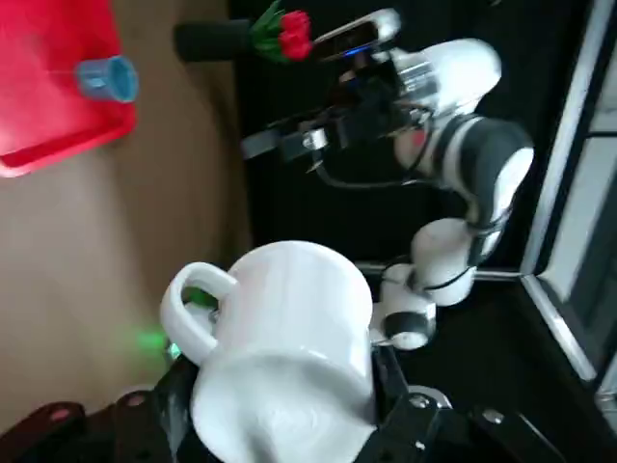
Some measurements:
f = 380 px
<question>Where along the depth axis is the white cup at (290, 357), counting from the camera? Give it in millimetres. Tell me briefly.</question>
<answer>About 125 mm.</answer>
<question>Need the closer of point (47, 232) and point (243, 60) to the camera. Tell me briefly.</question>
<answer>Point (47, 232), I think.</answer>
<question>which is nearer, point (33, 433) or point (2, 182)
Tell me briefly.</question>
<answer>It looks like point (33, 433) is nearer.</answer>
